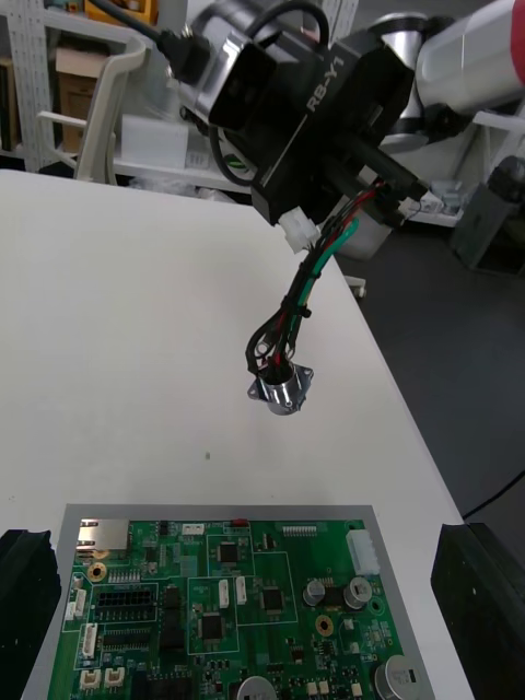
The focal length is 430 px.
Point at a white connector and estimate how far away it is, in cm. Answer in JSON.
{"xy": [298, 232], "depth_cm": 28.2}
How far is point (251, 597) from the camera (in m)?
0.227
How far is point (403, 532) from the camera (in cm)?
45.4
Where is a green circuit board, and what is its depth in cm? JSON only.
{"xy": [166, 608], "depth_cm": 21.1}
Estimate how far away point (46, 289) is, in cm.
62.3
